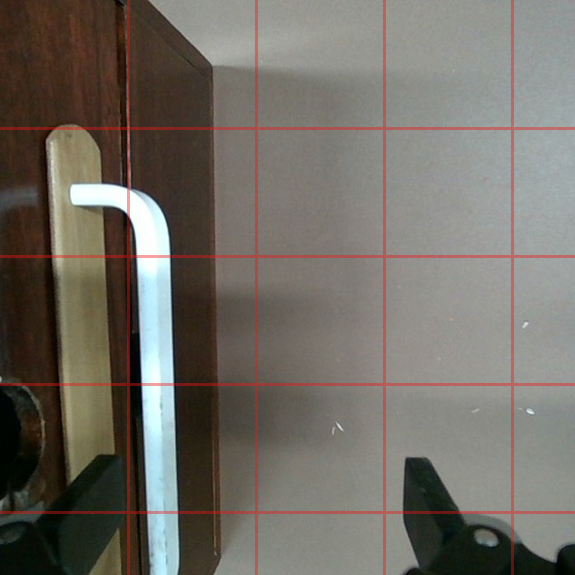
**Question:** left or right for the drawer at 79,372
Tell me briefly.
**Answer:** My answer: left.

